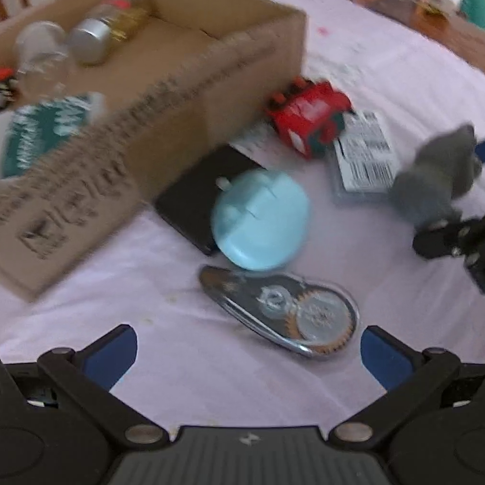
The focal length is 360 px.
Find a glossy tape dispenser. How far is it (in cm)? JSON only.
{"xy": [282, 311], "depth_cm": 17.6}
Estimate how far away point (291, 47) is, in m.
0.211
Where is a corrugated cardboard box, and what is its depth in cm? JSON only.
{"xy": [138, 153], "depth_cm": 18.0}
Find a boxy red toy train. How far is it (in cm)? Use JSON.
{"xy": [308, 117], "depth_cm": 21.1}
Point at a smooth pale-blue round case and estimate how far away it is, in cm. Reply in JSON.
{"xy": [260, 220], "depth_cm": 18.3}
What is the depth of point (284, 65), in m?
0.220
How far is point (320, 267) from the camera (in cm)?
19.8
